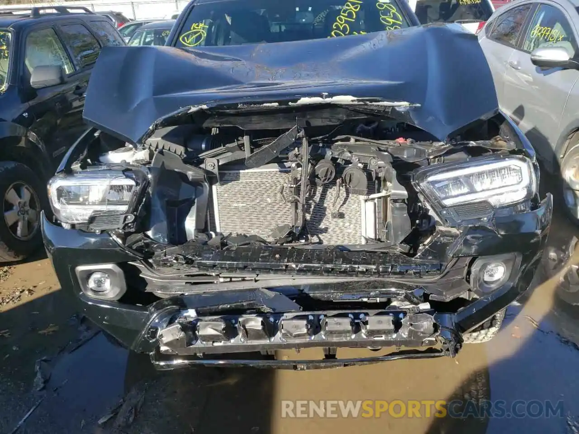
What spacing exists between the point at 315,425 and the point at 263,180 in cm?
127

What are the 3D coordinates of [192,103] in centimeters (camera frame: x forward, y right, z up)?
(244, -49, 58)

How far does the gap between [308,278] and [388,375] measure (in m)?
0.95

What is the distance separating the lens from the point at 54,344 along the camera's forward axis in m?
3.07

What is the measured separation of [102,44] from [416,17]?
371cm

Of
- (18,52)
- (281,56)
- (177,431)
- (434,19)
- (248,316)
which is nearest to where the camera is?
(248,316)

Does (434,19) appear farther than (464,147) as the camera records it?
Yes

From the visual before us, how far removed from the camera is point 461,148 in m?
2.41

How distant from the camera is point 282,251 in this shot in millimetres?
2184

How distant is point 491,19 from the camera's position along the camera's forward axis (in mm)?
6125

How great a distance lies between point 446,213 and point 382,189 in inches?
15.9

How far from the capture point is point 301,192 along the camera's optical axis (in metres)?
2.37

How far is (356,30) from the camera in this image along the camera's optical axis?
11.9ft

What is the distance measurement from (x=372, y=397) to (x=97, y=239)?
160cm

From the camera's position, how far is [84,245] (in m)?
2.16

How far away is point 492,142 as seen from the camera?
2434 mm

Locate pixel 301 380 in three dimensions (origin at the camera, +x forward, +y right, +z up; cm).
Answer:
(268, 7, -91)

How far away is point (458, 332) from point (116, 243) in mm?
1543

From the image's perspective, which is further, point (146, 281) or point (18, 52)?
point (18, 52)

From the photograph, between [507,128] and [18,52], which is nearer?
[507,128]

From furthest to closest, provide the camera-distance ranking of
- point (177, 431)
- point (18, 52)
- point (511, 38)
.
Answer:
point (511, 38) → point (18, 52) → point (177, 431)

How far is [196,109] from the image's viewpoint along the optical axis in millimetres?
2352

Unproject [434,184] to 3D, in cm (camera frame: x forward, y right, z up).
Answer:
(220, 66, 15)
